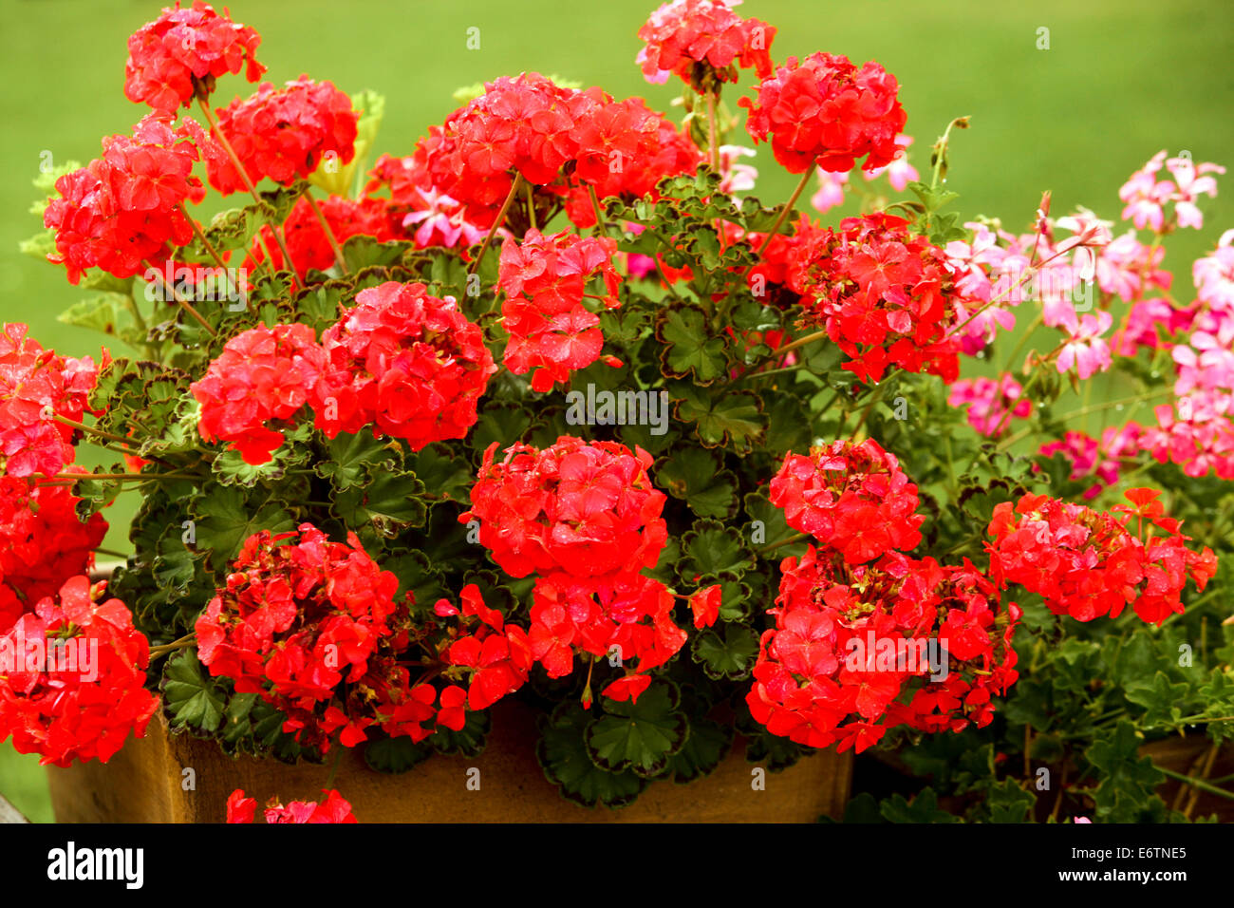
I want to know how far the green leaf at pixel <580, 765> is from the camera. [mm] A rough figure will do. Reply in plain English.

It's 1064mm away.

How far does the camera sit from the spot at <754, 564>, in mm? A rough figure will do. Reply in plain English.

The camera is 1063mm from the spot at <754, 564>.

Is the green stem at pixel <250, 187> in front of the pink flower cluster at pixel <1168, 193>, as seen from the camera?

yes

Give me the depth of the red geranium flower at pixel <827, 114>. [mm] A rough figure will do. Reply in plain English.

1015mm from the camera.

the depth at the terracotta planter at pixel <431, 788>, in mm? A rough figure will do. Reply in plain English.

Approximately 1079mm.

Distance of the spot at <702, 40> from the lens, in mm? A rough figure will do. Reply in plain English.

Close to 1069mm.

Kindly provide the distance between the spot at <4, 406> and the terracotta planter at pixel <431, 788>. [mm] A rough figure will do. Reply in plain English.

319mm

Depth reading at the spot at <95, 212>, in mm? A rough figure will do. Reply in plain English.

It's roughly 1009mm from the lens.

